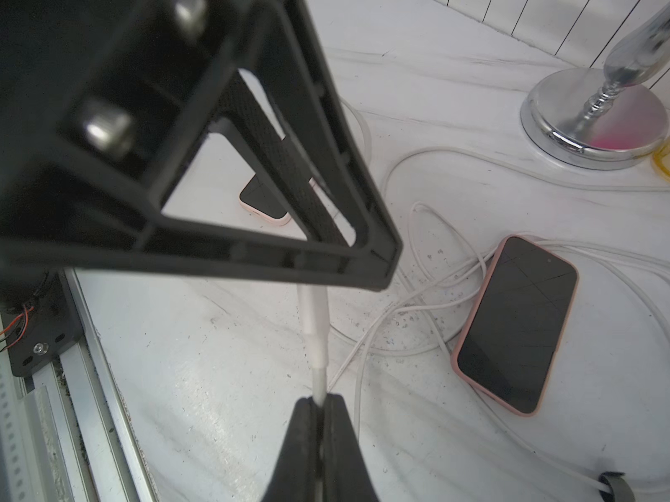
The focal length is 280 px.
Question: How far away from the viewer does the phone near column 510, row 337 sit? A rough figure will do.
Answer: 25 centimetres

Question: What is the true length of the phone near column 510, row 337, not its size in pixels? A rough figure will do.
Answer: 15 centimetres

